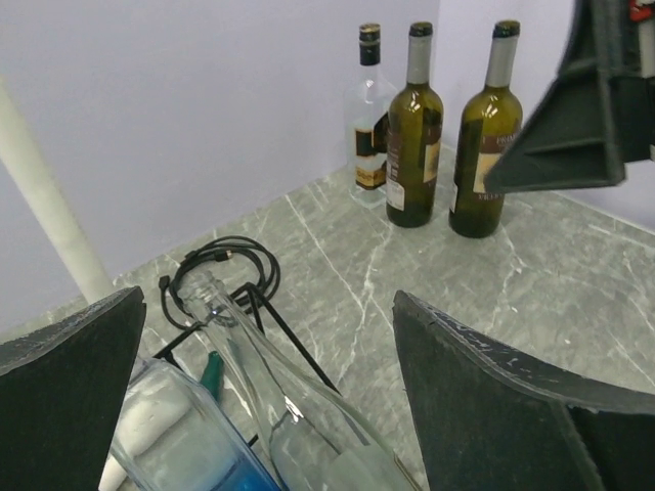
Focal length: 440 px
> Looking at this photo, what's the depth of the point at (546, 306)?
Depth: 22.8 in.
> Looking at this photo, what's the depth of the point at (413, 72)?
Depth: 22.7 in.
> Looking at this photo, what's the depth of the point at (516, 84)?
Depth: 31.1 in.
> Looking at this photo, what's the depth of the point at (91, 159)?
Depth: 22.7 in.
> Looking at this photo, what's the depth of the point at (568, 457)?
Depth: 2.4 in.
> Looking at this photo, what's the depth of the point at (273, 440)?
Depth: 11.8 in.
